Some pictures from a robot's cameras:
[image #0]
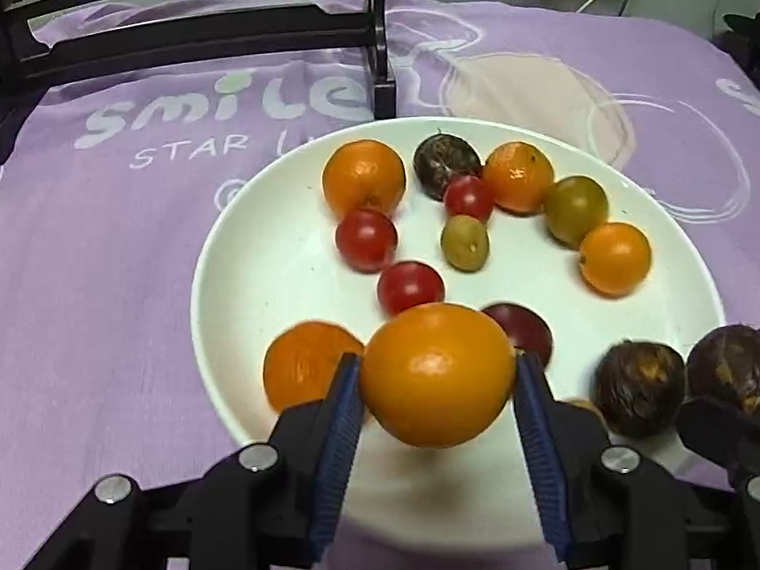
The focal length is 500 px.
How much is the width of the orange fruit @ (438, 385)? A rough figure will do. 35 millimeters
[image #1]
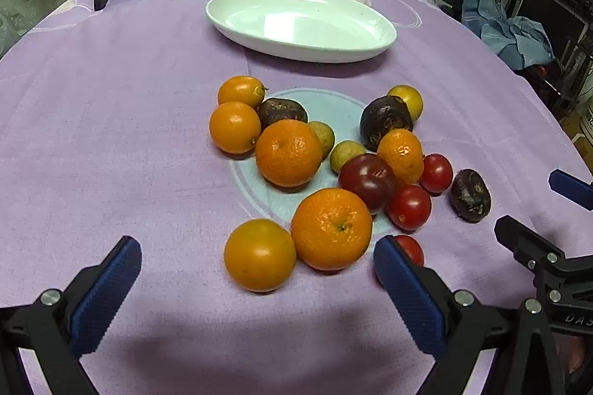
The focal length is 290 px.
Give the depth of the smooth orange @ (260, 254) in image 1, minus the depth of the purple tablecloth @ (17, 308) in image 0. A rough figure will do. -71 millimeters
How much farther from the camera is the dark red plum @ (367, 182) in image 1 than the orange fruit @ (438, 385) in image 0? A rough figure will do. 58 millimeters
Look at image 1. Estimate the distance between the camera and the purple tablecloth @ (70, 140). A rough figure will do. 210 millimeters
